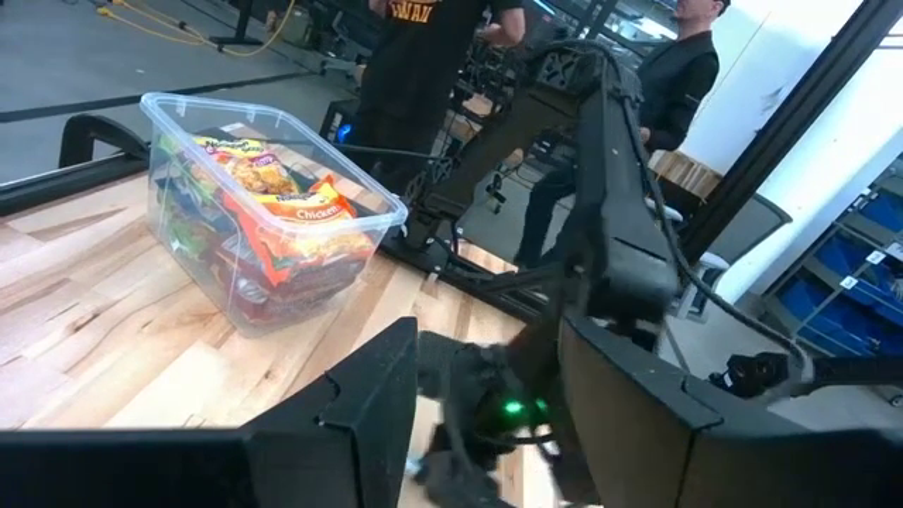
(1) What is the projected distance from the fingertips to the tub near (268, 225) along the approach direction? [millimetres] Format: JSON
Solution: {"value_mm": 268}
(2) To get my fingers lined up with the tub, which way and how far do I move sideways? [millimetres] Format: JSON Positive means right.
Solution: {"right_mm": -165}
